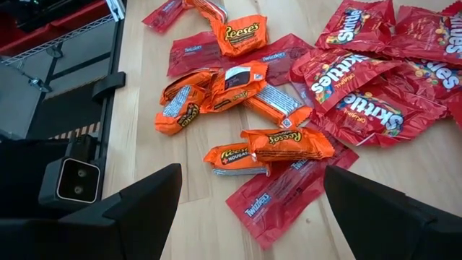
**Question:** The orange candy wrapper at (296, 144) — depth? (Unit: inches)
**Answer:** 7.7in

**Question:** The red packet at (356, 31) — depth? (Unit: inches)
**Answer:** 9.0in

